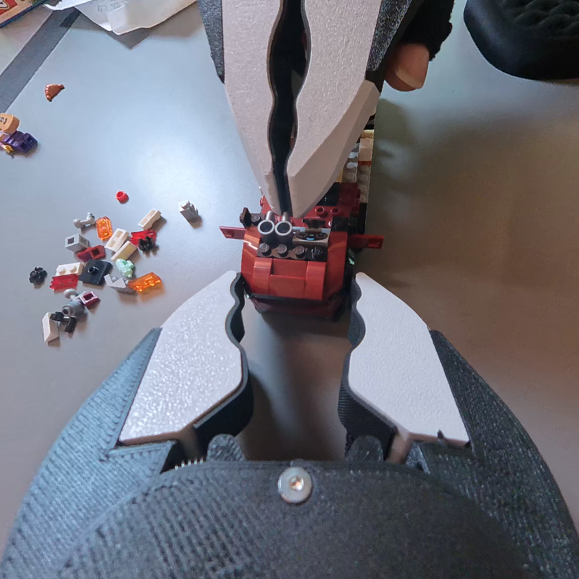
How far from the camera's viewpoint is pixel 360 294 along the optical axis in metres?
0.109

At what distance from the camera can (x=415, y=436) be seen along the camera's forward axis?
0.060 meters

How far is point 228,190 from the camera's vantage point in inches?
7.82

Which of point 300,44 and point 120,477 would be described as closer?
point 120,477

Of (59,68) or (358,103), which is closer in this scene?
(358,103)

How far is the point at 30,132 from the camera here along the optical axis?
0.266 meters

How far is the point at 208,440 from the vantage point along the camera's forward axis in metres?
0.066

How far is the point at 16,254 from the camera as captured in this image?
20.8cm

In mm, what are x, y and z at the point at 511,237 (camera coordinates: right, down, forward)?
(123, -29, 150)

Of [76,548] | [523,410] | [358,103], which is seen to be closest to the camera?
[76,548]

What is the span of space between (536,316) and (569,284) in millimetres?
25

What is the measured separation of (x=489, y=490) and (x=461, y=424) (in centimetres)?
1.4

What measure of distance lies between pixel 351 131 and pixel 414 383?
88 mm

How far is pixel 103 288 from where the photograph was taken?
0.603 ft

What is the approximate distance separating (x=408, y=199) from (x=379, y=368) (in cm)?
13.2

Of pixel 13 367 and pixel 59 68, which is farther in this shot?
pixel 59 68

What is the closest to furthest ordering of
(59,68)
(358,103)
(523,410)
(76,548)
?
(76,548), (358,103), (523,410), (59,68)

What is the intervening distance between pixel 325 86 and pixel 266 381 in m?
0.129

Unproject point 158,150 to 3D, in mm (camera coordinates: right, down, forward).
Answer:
(-103, -110, 227)

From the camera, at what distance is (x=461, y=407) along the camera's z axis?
0.066 meters

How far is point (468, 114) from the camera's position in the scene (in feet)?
0.617

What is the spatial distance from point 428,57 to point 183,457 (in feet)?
0.490

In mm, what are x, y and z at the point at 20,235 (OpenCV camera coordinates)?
(-201, -40, 215)
